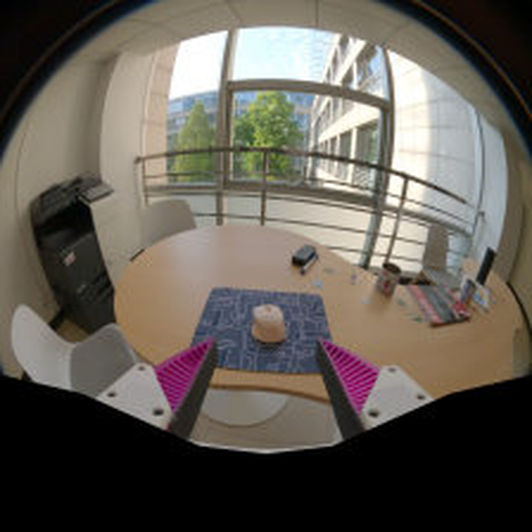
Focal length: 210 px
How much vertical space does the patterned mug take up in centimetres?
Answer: 8.2 centimetres
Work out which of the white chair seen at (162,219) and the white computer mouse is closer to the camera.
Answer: the white computer mouse
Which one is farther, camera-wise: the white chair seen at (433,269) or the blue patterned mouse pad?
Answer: the white chair
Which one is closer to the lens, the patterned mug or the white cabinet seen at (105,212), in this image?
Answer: the patterned mug
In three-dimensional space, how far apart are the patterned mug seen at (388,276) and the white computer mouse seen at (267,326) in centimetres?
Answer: 39.8 centimetres
